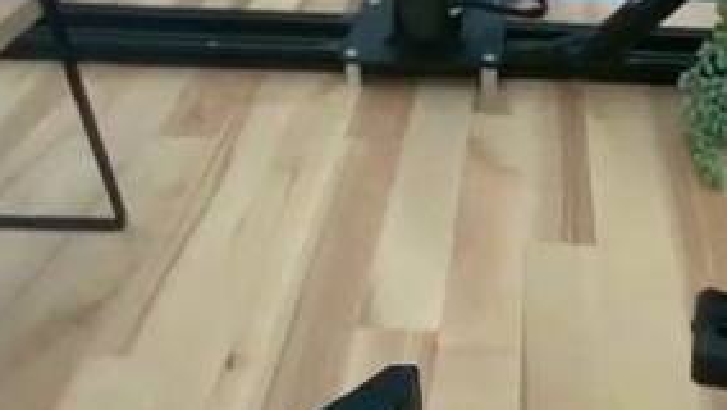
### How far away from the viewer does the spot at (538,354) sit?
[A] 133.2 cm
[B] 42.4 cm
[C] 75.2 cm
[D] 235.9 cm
B

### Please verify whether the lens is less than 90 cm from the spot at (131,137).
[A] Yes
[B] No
A

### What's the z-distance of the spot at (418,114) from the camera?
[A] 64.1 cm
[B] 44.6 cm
A

